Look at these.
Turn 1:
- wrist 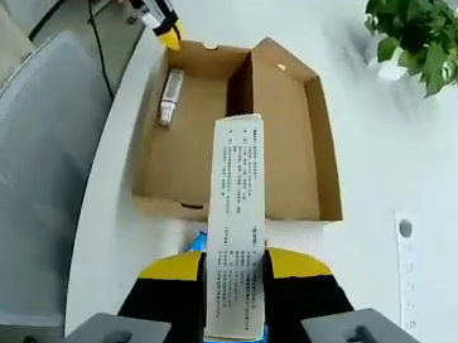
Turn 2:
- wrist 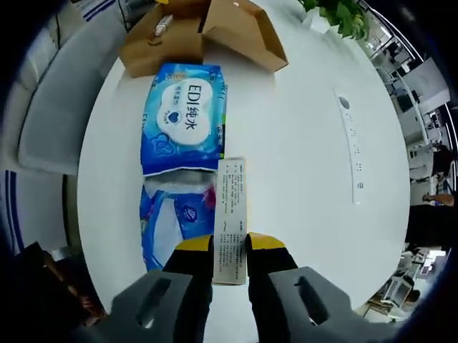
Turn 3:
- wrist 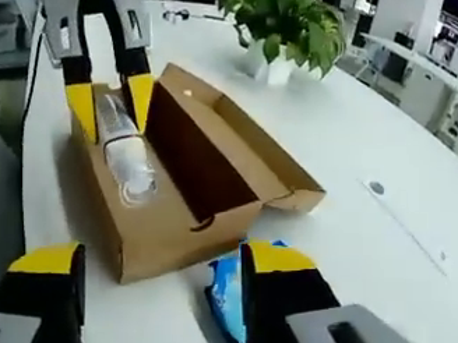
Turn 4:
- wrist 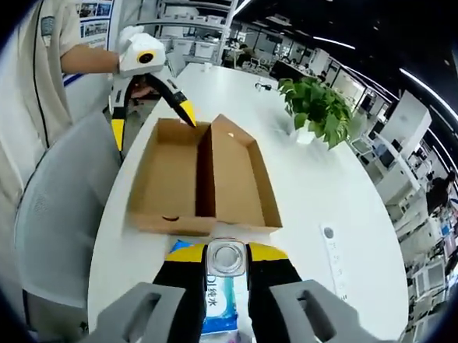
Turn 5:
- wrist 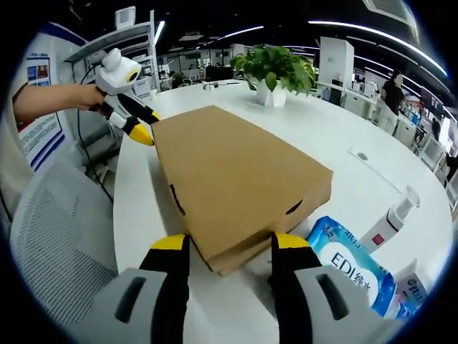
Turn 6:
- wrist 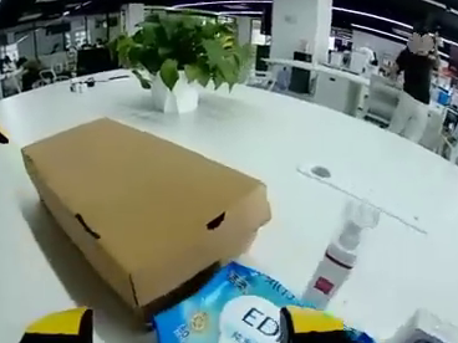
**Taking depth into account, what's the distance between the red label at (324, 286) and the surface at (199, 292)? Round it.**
That's roughly 0.10 metres.

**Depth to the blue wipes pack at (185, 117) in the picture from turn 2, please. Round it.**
0.18 metres.

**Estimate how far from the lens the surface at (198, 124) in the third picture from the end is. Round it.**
That's 0.44 metres.

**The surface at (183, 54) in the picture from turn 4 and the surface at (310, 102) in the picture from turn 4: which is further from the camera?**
The surface at (183, 54) in the picture from turn 4 is further away.

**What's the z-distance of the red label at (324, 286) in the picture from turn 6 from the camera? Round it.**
Around 0.19 metres.

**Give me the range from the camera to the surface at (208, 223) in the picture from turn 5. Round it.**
It's about 0.10 metres away.

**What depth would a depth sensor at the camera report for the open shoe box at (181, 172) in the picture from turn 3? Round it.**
0.43 metres or so.

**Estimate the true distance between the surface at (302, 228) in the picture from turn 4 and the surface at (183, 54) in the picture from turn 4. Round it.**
They're about 2.53 metres apart.

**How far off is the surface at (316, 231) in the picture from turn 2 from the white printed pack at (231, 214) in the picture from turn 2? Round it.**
About 0.19 metres, straight-line.

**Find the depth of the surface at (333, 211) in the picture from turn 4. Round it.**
Maybe 0.46 metres.

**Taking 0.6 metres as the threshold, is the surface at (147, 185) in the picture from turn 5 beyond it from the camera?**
No

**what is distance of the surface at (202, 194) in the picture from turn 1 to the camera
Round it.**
I'd estimate 0.41 metres.

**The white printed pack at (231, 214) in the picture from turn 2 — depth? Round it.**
I'd say 0.12 metres.

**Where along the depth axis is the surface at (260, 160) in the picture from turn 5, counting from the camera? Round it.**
It's 0.15 metres away.

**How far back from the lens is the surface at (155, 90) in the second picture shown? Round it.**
Roughly 0.18 metres.

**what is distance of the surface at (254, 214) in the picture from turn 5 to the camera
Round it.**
I'd estimate 0.11 metres.

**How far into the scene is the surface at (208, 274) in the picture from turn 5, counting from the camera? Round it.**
It's 0.15 metres away.

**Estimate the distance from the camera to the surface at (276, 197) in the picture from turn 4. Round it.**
I'd estimate 0.44 metres.

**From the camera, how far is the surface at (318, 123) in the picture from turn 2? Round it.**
Looks like 0.25 metres.

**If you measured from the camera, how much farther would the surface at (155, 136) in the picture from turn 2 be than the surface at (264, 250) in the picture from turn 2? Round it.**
Roughly 0.09 metres.

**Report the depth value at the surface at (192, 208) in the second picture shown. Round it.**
It's 0.15 metres away.

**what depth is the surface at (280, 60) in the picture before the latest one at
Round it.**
Close to 0.44 metres.

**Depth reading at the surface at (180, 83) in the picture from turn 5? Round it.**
4.47 metres or so.

